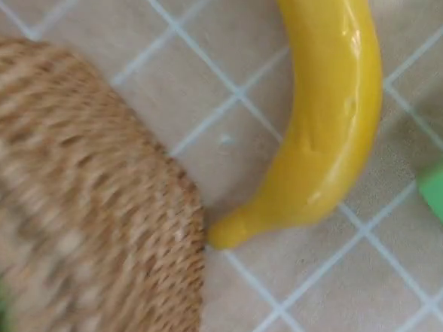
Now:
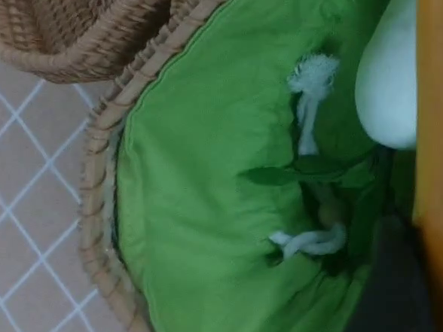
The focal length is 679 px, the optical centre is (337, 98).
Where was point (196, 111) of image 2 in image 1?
out of view
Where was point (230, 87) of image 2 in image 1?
out of view
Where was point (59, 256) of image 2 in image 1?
out of view
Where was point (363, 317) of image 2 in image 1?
on the gripper
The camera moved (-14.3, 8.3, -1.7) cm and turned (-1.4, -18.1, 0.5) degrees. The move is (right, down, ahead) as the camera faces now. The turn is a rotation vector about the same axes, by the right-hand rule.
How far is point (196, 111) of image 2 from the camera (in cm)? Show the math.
Match in image 1: out of view, so can't triangulate
Depth: about 29.6 cm
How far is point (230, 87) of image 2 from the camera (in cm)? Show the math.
Match in image 1: out of view, so can't triangulate
Depth: about 30.5 cm
